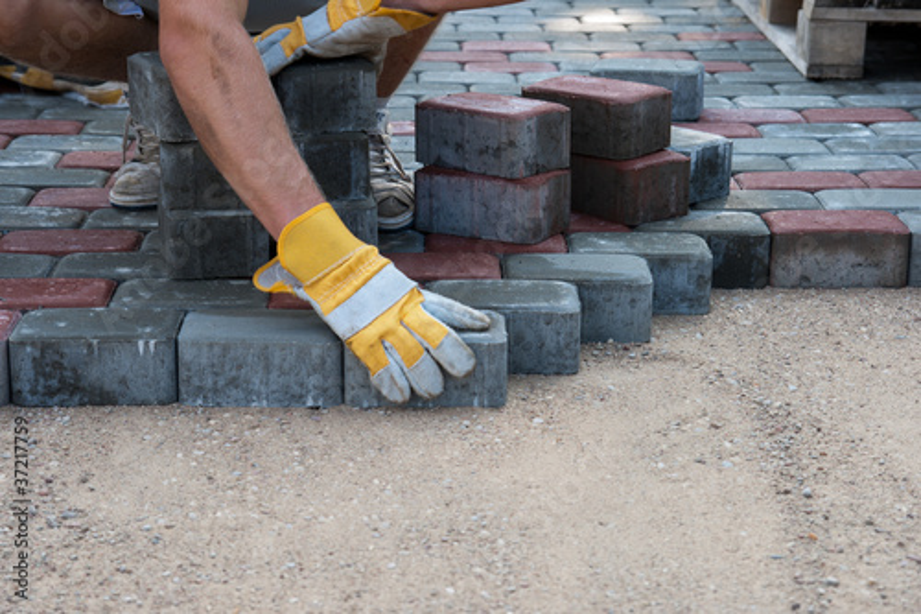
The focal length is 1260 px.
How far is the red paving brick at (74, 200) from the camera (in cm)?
335.7
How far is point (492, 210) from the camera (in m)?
2.988
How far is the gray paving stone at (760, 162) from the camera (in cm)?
369.1
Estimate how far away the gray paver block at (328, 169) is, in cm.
279.1
